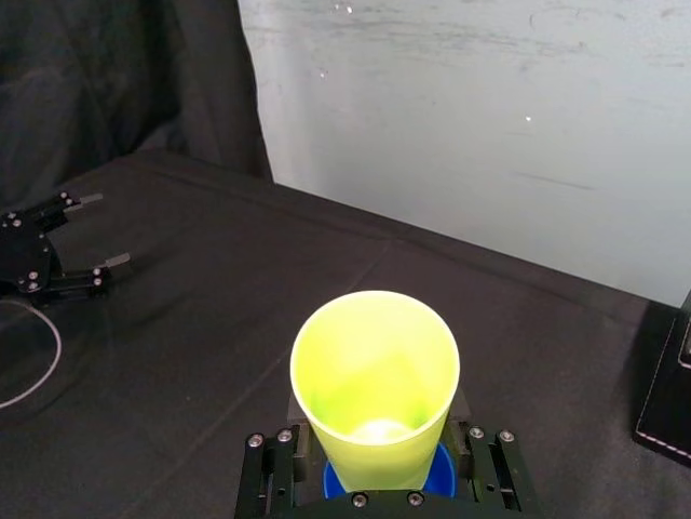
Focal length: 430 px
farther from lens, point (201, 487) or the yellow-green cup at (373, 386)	point (201, 487)
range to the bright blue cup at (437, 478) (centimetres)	20.2
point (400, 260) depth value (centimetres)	46.6
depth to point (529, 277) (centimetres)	42.3
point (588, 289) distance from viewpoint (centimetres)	40.1
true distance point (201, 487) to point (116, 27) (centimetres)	72.3
